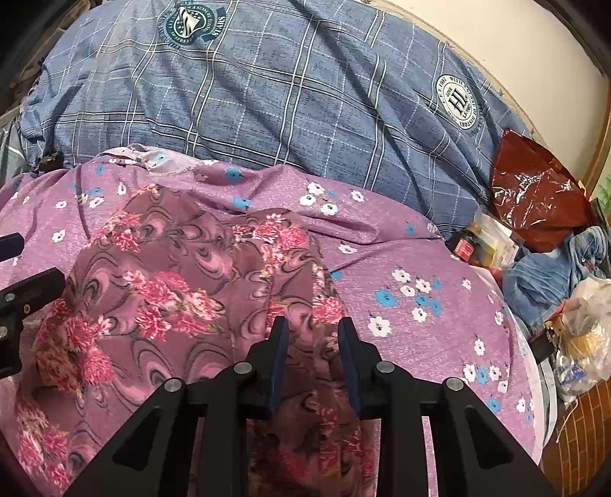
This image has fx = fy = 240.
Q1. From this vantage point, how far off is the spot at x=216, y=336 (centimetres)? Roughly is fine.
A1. 13 cm

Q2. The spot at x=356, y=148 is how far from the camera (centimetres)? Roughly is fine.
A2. 34 cm

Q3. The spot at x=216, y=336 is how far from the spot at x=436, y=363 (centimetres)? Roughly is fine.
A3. 20 cm

